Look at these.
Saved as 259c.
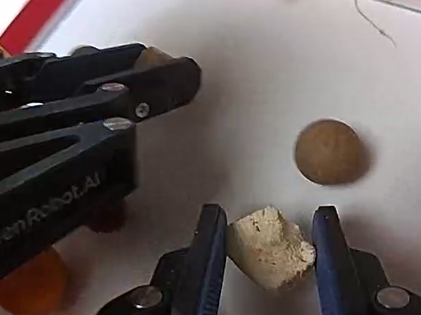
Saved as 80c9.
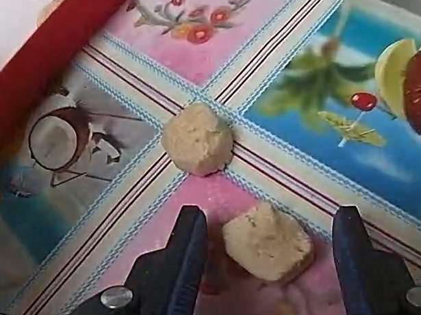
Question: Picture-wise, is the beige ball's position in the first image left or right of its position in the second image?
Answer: right

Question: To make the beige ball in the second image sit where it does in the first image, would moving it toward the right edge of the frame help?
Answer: yes

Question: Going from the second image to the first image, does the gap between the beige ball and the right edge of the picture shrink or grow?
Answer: shrink

